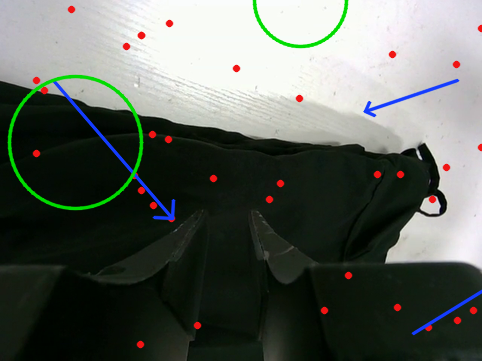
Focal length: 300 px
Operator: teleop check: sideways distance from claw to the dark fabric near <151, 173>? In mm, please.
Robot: 48mm to the left
